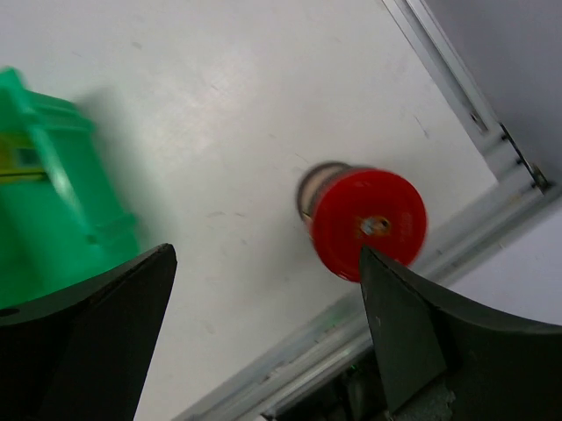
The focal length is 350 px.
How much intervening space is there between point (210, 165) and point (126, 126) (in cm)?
8.1

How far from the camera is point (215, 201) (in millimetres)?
319

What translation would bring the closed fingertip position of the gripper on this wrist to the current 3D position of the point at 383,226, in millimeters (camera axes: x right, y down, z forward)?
(62, -10, 40)

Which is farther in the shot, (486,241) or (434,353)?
(486,241)

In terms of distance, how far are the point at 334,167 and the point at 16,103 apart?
0.25 m

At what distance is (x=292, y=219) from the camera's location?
0.33 m

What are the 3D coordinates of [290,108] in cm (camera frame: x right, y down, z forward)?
(0.8, -9.6, 30.7)

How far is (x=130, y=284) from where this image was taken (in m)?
0.10

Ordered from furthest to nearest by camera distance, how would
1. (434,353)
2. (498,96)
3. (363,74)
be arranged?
(498,96), (363,74), (434,353)

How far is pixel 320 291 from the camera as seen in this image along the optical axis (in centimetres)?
33.9

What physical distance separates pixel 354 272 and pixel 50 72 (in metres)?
0.30

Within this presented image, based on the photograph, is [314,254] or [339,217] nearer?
[339,217]

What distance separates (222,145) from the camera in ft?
1.02

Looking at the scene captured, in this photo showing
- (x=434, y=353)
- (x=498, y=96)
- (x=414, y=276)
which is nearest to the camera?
(x=434, y=353)

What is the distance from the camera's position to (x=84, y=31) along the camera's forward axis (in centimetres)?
29.0

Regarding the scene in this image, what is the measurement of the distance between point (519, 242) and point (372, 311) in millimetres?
284

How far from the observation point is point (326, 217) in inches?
7.38

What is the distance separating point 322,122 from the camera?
1.016 ft

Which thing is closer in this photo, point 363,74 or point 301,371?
point 363,74

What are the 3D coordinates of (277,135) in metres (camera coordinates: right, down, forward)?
(-0.003, -0.072, 0.311)

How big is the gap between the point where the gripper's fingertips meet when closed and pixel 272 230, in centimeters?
17.7

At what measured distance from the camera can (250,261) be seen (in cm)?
33.1

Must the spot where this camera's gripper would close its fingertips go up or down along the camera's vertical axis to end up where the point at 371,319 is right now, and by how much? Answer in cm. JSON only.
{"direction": "down", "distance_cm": 2.3}

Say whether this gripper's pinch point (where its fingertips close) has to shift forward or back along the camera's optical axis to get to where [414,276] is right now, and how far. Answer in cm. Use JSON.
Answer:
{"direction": "back", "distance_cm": 4.3}

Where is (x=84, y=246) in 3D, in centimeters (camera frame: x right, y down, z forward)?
(-18.5, 2.8, 32.0)

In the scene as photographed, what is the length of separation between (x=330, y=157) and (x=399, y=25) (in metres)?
0.13

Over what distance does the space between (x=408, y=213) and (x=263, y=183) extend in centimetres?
15.8
